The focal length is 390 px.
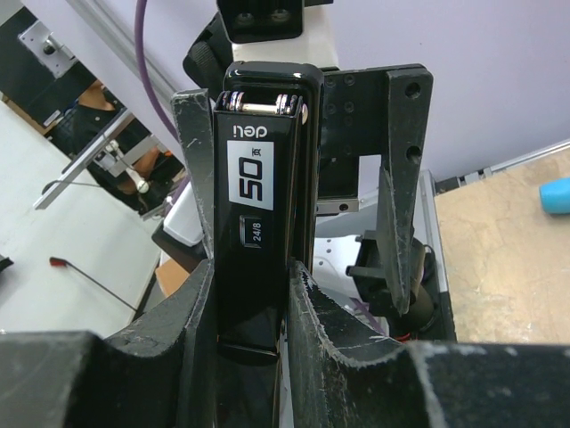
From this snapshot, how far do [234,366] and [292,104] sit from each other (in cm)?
9.1

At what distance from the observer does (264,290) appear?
0.126 metres

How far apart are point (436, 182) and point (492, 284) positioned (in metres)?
0.254

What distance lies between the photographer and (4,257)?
6.898ft

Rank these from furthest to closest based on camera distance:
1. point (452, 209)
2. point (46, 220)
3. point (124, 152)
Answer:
point (46, 220)
point (124, 152)
point (452, 209)

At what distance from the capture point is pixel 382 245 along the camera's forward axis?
22.7cm

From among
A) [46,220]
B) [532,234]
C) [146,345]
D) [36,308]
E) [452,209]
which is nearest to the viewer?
[146,345]

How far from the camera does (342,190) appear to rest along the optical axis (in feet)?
0.852

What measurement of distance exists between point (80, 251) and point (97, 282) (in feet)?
0.760

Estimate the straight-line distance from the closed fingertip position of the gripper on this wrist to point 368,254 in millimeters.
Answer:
332

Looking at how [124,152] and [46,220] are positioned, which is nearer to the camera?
[124,152]

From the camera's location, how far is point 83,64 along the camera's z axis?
87.8 centimetres

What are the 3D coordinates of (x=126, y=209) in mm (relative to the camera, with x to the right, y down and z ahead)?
(-1214, -38, 2877)

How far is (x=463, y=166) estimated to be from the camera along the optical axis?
0.694 meters

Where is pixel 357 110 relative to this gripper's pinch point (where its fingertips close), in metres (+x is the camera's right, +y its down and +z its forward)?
(0.053, -0.086, 0.072)

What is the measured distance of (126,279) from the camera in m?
2.671

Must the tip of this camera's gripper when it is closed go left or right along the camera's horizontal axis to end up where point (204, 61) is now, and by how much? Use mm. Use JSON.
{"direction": "left", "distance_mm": 46}

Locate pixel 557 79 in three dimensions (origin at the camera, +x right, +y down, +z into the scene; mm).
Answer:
(383, -189, 574)

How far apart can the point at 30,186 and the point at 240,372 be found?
2.754 m

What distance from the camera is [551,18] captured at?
0.522 meters

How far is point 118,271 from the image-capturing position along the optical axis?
2650 millimetres

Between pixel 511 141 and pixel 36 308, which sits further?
pixel 36 308

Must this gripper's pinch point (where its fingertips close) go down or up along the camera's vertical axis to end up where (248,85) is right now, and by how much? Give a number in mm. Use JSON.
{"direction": "up", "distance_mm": 66}

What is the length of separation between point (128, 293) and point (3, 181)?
3.508 ft

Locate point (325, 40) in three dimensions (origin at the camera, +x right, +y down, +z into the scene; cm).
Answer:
(2.1, -9.4, 21.3)

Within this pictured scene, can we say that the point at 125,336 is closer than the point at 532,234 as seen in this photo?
Yes

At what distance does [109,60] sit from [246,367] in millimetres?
860
